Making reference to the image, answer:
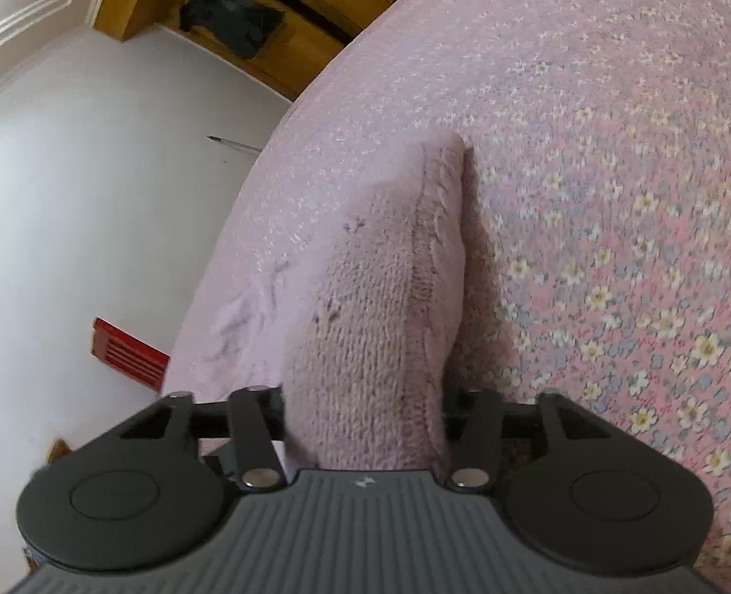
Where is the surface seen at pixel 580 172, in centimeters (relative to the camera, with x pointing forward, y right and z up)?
(16.5, 12.1, 6.9)

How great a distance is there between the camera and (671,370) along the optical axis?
96mm

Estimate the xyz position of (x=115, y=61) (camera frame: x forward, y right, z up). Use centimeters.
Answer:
(188.1, -206.4, 191.3)

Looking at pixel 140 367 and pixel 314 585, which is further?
pixel 140 367

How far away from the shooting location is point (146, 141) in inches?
77.21

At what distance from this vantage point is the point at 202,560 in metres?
0.036

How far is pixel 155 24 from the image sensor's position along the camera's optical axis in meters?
2.222

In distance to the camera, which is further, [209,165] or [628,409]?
[209,165]

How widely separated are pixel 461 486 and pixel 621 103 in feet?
0.735

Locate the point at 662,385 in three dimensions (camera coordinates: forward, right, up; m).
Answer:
(0.097, 0.112, -0.034)

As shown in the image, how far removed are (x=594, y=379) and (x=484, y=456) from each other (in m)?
0.090

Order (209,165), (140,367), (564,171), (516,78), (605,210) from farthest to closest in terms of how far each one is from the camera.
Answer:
(209,165) > (140,367) > (516,78) > (564,171) > (605,210)

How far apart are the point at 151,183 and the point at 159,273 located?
25.11 inches

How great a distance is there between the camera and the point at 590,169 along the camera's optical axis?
15.9 cm

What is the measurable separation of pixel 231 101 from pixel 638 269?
129.13 inches

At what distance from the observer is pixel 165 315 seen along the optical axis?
176.9 cm

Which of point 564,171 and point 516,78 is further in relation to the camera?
point 516,78

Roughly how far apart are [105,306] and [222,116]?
1814 mm

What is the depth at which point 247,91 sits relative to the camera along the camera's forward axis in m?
2.786

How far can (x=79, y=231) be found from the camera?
1518 millimetres

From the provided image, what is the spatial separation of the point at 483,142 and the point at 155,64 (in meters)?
3.260

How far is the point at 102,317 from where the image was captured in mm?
1512

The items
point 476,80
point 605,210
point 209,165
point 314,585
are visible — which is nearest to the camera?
point 314,585
